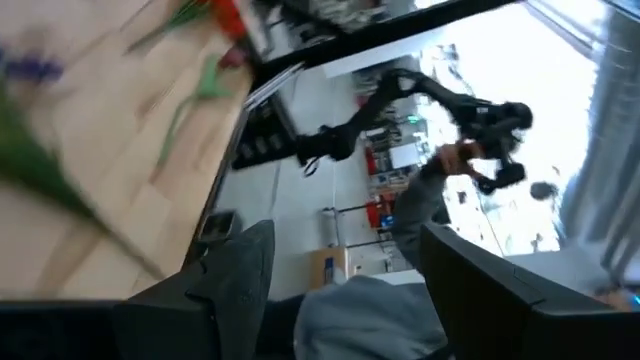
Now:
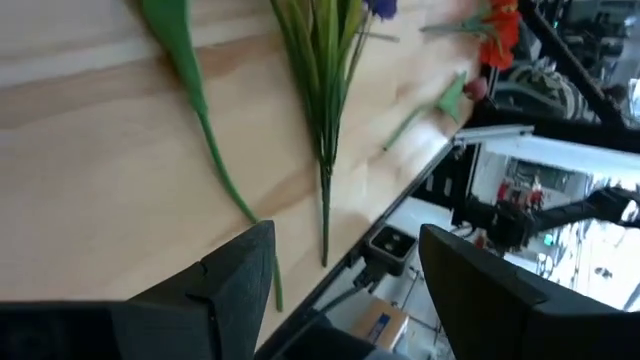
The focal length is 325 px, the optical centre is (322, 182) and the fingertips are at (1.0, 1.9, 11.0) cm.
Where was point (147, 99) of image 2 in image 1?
out of view
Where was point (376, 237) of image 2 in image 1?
[203, 229]
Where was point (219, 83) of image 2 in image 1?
out of view
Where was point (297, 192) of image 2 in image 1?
[80, 248]
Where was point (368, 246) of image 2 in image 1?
[198, 241]
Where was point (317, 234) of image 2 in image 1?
[135, 263]
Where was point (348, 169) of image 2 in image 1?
[128, 201]
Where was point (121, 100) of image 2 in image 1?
out of view
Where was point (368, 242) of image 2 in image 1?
[198, 238]
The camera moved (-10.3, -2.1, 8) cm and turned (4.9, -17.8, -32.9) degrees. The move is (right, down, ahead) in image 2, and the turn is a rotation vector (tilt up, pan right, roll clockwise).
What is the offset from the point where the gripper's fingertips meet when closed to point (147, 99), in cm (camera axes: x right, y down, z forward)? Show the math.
In image 1: out of view, so can't triangulate
Depth ≈ 14.0 cm
Right of the camera = (x − centre x) × depth ÷ focal length = (147 − 322) × 14.0 ÷ 325 = -7.5 cm
Down from the camera = (y − centre y) × depth ÷ focal length = (99 − 182) × 14.0 ÷ 325 = -3.6 cm
Offset = (right, down, depth) − fingertips = (-7.5, -3.6, 14.0) − (1.0, 1.9, 11.0) = (-8.5, -5.5, 3.0) cm
Between the fingers? no
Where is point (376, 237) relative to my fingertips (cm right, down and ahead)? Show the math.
In image 1: (203, 229)
Lens distortion: small
Without the rotation = (203, 229) rotated by (-4.9, 17.8, 32.9) degrees = (290, 211)
Disparity in x = 290 − 376 = -86 px
Pixels from centre = 290 − 322 = -32 px
Depth = (focal length × move right − pixels from centre × move ahead) ÷ disparity = (325 × (-10.3) − (-32) × 8) ÷ (-86) = (-3347.5 − (-256)) ÷ (-86) = -3091.5 ÷ (-86) = 35.9 cm
Right of the camera = (x − centre x) × depth ÷ focal length = (376 − 322) × 35.9 ÷ 325 = 6.0 cm
Down from the camera = (y − centre y) × depth ÷ focal length = (237 − 182) × 35.9 ÷ 325 = 6.1 cm
Offset = (right, down, depth) − fingertips = (6.0, 6.1, 35.9) − (1.0, 1.9, 11.0) = (5.0, 4.2, 24.9) cm
Between the fingers? no
